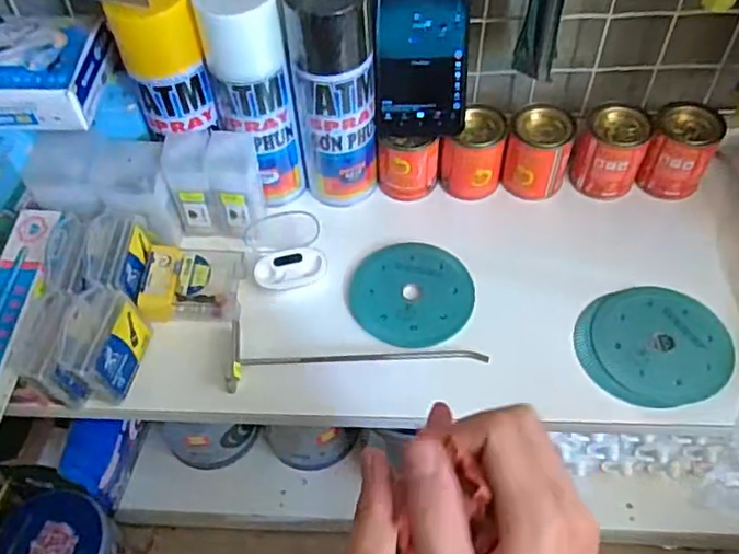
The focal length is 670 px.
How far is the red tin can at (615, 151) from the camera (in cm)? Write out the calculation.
Edges: (625, 104), (593, 198)
True span ≈ 8.8 cm
Span in pixels = √((625 − 593)² + (198 − 104)²) = 99 px
Distance = focal length × true span ÷ span in pixels = 670 × 8.8 ÷ 99 = 59.6 cm
